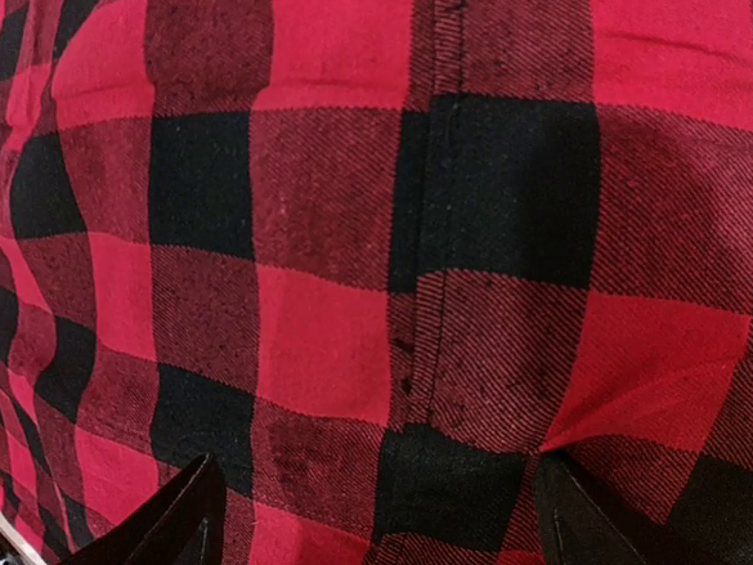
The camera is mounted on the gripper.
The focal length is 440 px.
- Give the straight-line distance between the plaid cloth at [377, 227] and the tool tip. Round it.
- 0.06 m
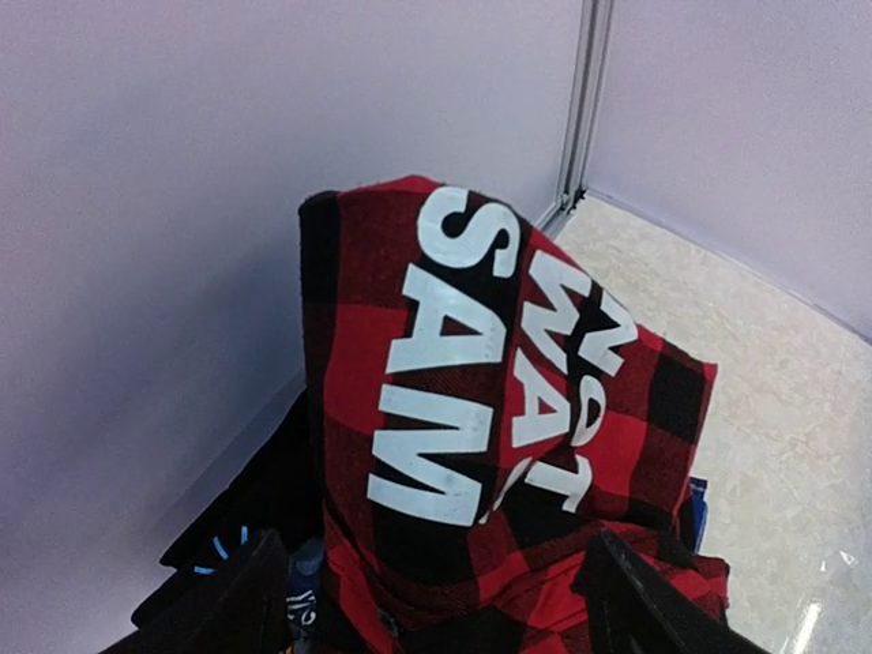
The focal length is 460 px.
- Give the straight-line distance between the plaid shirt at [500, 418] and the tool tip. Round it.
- 0.05 m
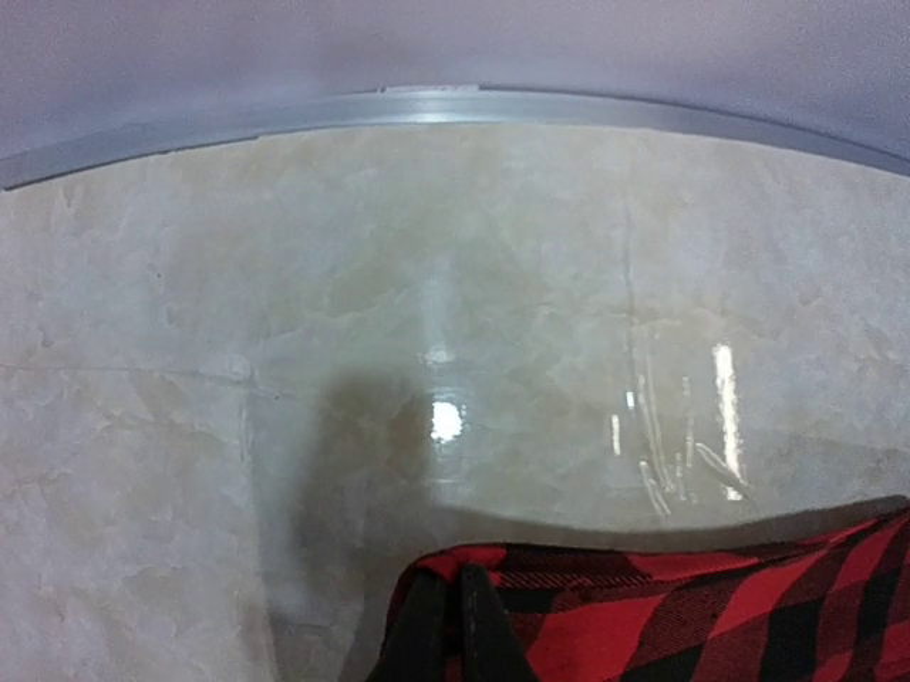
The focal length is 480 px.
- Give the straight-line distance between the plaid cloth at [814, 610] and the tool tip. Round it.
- 0.18 m
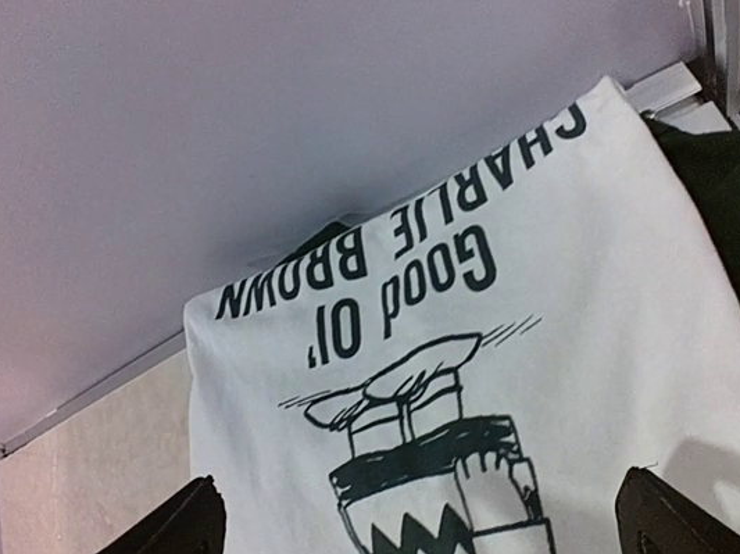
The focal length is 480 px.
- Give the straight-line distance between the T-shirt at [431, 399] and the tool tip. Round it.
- 0.07 m
